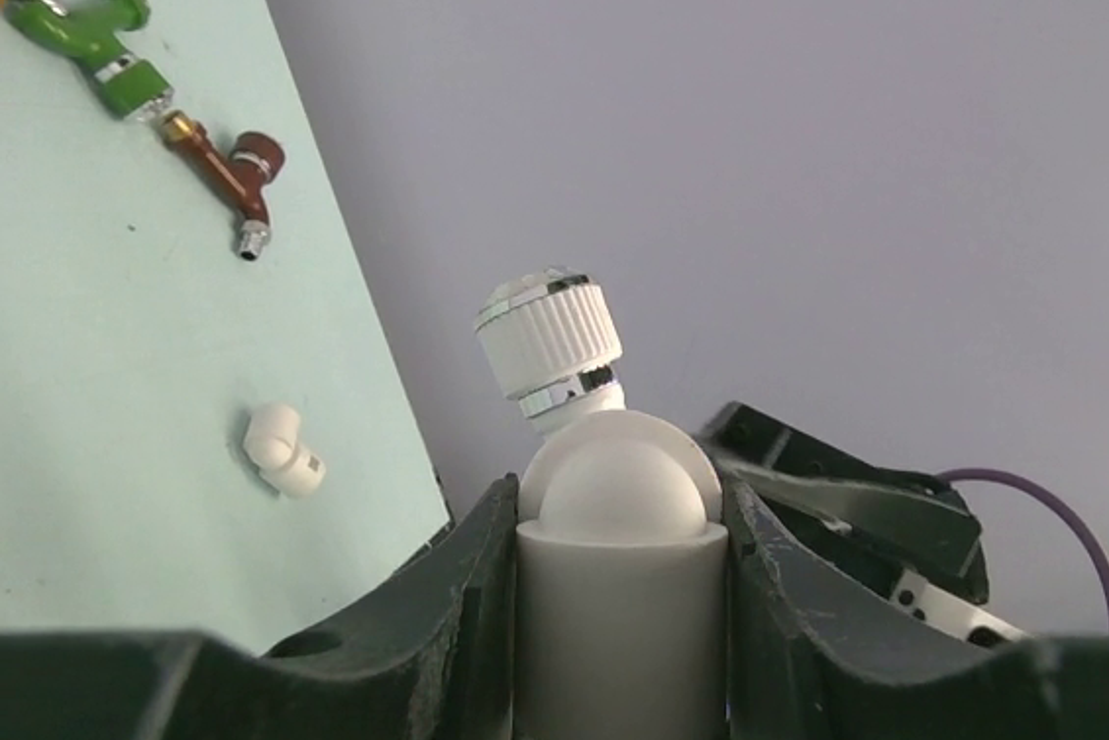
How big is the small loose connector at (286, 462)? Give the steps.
True size ≈ 7.1 cm
Edges: (258, 407), (302, 494)
Size in pixels = √((302 - 258)² + (494 - 407)²) = 97 px
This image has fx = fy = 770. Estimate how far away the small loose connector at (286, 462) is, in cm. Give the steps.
Depth = focal length · true size / size in pixels = 770 · 7.1 / 97 = 56.4 cm
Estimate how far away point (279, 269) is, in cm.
64.6
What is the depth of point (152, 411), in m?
0.48
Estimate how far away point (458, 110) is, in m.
0.80
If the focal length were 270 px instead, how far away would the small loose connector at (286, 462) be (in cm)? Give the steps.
Depth = focal length · true size / size in pixels = 270 · 7.1 / 97 = 19.8 cm
